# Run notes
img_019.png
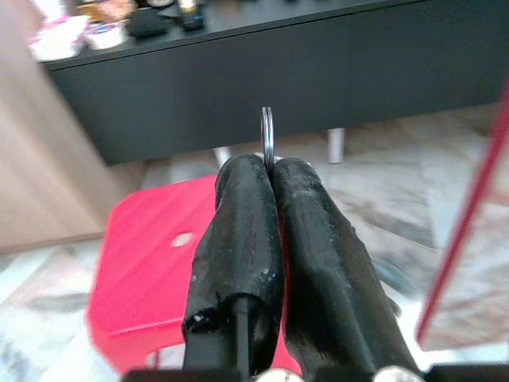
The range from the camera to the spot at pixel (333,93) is 93 centimeters.
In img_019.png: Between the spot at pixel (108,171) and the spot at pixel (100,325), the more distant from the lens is the spot at pixel (108,171).
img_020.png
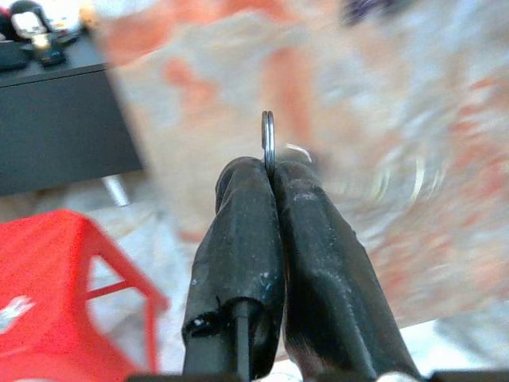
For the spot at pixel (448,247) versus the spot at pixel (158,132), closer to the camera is the spot at pixel (158,132).
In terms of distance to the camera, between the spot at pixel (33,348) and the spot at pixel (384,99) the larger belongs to the spot at pixel (33,348).
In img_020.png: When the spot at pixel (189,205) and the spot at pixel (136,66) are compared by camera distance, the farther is the spot at pixel (189,205).
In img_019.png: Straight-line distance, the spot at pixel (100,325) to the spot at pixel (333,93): 80 centimeters.
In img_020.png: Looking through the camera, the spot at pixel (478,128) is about 30 centimeters away.
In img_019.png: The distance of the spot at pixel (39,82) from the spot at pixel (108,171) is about 33 centimeters.
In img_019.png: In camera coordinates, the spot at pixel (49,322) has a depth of 94 centimeters.
